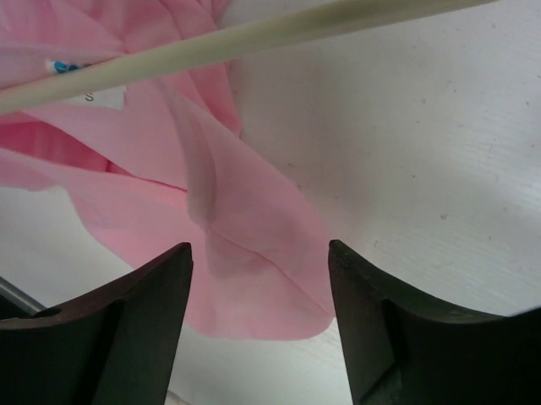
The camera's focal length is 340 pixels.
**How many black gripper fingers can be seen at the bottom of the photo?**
Two

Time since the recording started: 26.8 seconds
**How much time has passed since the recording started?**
26.8 seconds have passed since the recording started.

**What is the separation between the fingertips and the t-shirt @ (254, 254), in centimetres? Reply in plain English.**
The gap from the gripper tips to the t-shirt @ (254, 254) is around 10.6cm.

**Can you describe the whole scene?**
Soft pink cloth lies folded and creased on a scuffed white surface, with a small white label visible near the upper left. A blurry pale rod or cord crosses the top of the view at a slant. Two dark gripper fingers reach in from the bottom corners.

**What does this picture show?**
A pink piece of fabric, which looks like a garment, lies on a white surface between two black gripper fingers.

